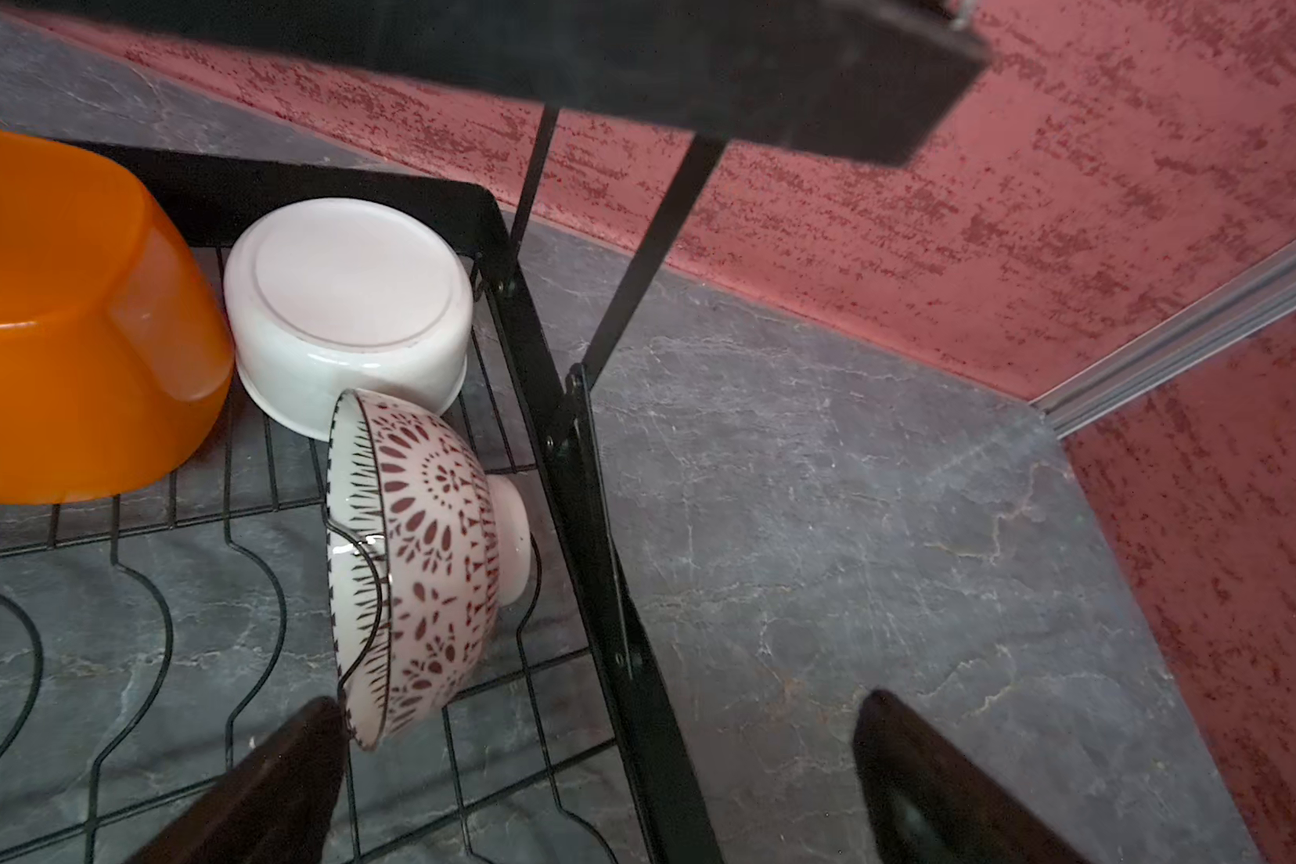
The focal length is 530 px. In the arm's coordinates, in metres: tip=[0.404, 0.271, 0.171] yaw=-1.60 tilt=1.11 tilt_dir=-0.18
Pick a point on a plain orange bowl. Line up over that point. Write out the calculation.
Plain orange bowl: pixel (14, 311)
Going straight down, the gripper lands at: (479, 784)
Error right in the picture ≈ -0.159 m
Error up in the picture ≈ 0.102 m
Picture right, in the arm's axes = (cos(yaw), sin(yaw)) = (cos(-1.60), sin(-1.60)) = (-0.029, -1.000)
Picture up, in the arm's axes = (-sin(yaw), cos(yaw)) = (1.000, -0.029)
Move = error right · picture right + error up · picture up = -0.159 · (-0.029, -1.000) + 0.102 · (1.000, -0.029) = (0.107, 0.156) m
New position = tip + move = (0.404, 0.271) + (0.107, 0.156) = (0.511, 0.427) m
Length of the move = √(0.107² + 0.156²) = 0.189 m
Lined up before moving (within 0.02 m)? 0.189 ≥ 0.02, so no
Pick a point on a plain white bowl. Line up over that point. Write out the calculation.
Plain white bowl: pixel (347, 296)
Going straight down, the gripper lands at: (479, 784)
Error right in the picture ≈ -0.084 m
Error up in the picture ≈ 0.161 m
Picture right, in the arm's axes = (cos(yaw), sin(yaw)) = (cos(-1.60), sin(-1.60)) = (-0.029, -1.000)
Picture up, in the arm's axes = (-sin(yaw), cos(yaw)) = (1.000, -0.029)
Move = error right · picture right + error up · picture up = -0.084 · (-0.029, -1.000) + 0.161 · (1.000, -0.029) = (0.163, 0.079) m
New position = tip + move = (0.404, 0.271) + (0.163, 0.079) = (0.567, 0.350) m
Length of the move = √(0.163² + 0.079²) = 0.181 m
Lined up before moving (within 0.02 m)? 0.181 ≥ 0.02, so no
